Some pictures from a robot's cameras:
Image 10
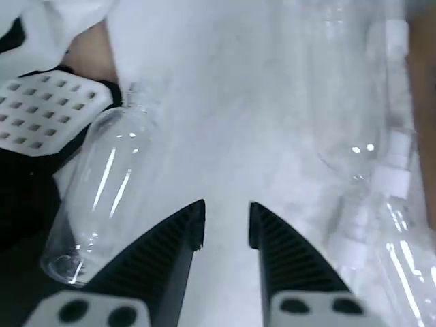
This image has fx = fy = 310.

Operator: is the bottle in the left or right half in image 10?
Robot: left
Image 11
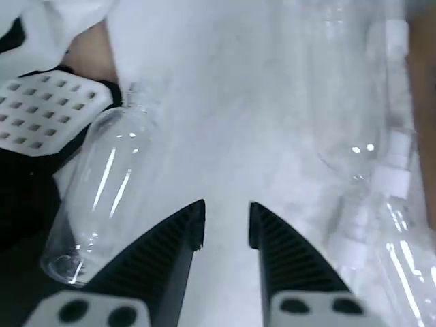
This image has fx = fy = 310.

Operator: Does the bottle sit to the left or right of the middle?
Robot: left
